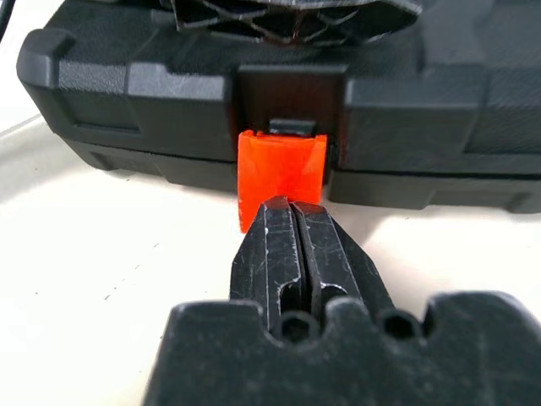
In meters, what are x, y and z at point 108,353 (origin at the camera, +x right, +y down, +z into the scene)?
(-0.054, 0.053, 0.113)

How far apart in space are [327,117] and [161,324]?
3.62 inches

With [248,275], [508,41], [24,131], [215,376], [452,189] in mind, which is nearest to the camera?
[215,376]

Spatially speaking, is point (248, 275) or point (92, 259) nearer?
point (248, 275)

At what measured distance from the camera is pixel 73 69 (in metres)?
0.115

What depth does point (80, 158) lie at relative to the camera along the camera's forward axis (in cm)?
17.0

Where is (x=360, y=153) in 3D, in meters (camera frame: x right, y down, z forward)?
(0.030, -0.015, 0.107)

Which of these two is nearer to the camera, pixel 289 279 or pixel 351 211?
pixel 289 279

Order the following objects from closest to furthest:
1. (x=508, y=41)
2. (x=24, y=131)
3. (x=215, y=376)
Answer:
(x=215, y=376)
(x=508, y=41)
(x=24, y=131)

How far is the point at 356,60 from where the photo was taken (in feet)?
0.320

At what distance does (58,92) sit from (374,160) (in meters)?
0.112

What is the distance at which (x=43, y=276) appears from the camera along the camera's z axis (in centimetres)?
13.2

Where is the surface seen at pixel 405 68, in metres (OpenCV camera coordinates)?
(0.039, -0.037, 0.094)

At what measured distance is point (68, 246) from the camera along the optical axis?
14.0cm

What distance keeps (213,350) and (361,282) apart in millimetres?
31

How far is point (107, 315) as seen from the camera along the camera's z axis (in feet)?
0.397

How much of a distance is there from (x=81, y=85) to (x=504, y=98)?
0.130m

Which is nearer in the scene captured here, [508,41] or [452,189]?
[508,41]

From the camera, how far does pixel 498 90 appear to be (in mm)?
88

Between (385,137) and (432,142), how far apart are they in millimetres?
14

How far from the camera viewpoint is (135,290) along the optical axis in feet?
0.413

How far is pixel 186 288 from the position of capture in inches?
4.91

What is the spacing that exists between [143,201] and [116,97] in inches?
2.06
